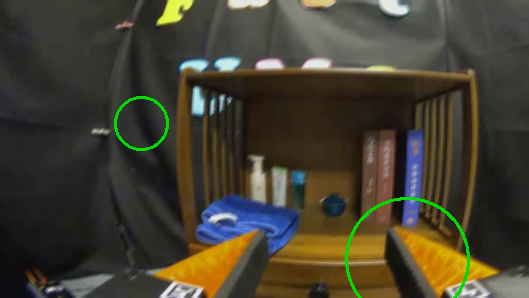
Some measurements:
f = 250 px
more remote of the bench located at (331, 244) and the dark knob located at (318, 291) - the bench
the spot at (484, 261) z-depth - 640 mm
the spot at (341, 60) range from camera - 1061 mm
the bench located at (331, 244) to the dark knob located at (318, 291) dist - 132 mm
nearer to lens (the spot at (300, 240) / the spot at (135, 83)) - the spot at (300, 240)
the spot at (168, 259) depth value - 1322 mm
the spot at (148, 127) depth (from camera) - 1237 mm
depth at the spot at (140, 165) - 1262 mm
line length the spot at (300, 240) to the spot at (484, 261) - 885 mm
